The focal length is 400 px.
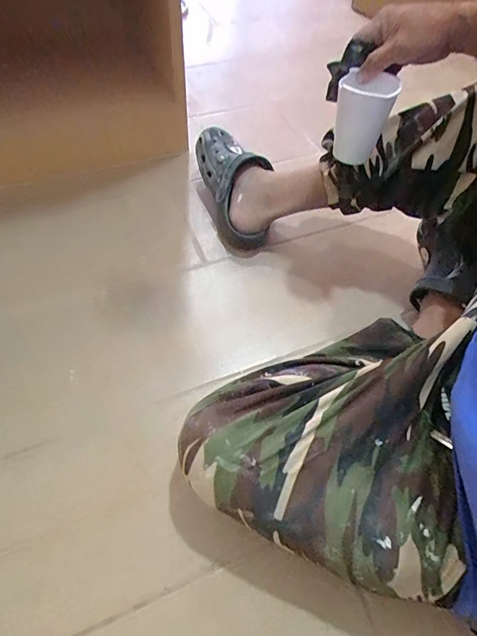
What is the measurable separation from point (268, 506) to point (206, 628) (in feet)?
0.525

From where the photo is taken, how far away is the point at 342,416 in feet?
1.241

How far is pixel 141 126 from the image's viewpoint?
0.715 metres

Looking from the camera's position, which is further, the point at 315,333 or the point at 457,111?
the point at 315,333

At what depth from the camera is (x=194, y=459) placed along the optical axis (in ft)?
1.243

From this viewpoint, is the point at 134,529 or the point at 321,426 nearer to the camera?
the point at 321,426

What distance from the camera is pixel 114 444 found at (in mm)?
497

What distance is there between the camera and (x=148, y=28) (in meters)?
0.593

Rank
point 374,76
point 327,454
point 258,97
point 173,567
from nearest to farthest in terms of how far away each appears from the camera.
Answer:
point 327,454, point 173,567, point 374,76, point 258,97

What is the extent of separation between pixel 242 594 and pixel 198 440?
0.603 ft

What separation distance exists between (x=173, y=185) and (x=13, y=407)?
1.937 ft

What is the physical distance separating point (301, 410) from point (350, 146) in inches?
13.58

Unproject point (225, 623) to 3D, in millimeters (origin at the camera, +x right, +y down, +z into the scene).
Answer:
(-13, 309, 403)

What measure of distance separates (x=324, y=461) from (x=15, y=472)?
0.365 meters

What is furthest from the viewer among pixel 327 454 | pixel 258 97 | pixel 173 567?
pixel 258 97

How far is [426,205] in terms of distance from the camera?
541mm

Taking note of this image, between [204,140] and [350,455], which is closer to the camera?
[350,455]

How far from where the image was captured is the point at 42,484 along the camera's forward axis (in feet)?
1.537

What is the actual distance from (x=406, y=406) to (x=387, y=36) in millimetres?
422

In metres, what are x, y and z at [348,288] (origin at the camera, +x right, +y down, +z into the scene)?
(0.180, -0.048, 0.651)

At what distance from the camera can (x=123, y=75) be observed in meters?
0.583

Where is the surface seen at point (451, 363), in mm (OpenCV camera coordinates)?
(221, 47, 413)

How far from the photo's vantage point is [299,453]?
14.36 inches
